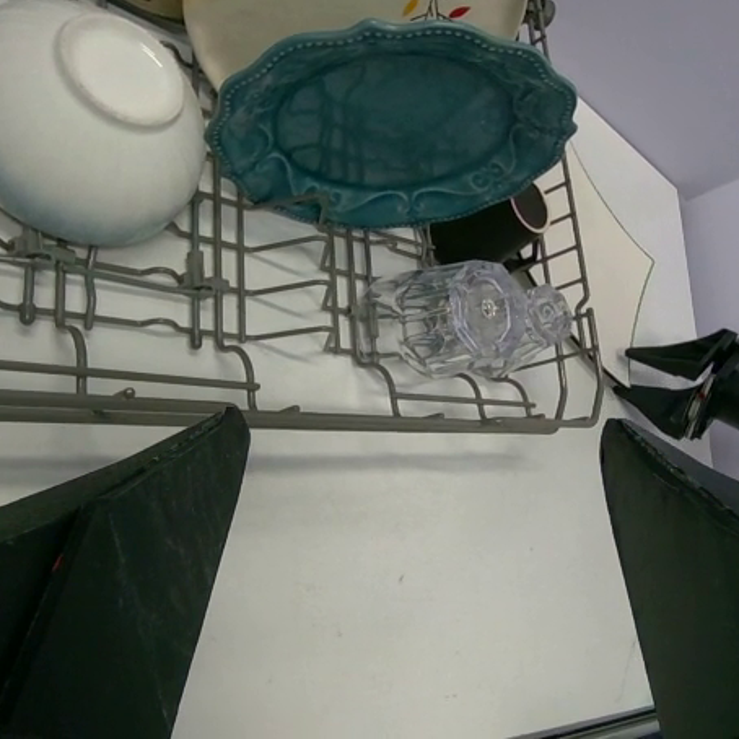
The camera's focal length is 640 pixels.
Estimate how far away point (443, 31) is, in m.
0.278
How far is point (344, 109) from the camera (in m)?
0.351
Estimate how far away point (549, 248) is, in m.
0.668
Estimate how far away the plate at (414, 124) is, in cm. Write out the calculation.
Physical span ≈ 19.5 cm
Edge pixels: (210, 123), (573, 123)
Apparent span = 573 − 210 = 363 px
Distance = focal length × physical span ÷ apparent span = 640 × 19.5 ÷ 363 = 34.4 cm
